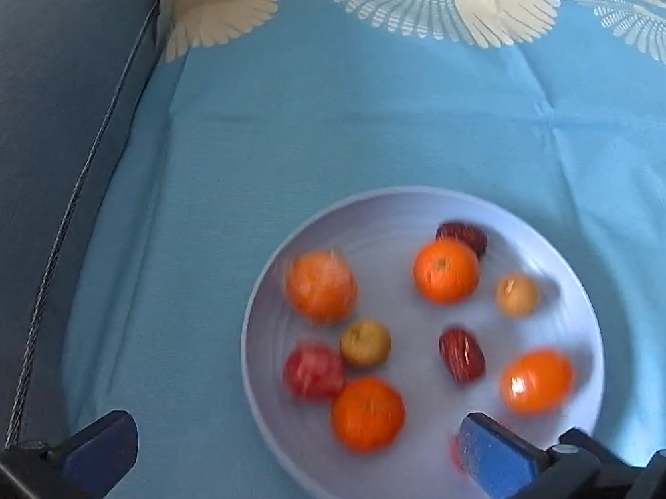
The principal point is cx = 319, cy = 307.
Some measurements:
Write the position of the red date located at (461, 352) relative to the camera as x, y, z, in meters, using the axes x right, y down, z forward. [0.084, 0.029, 0.251]
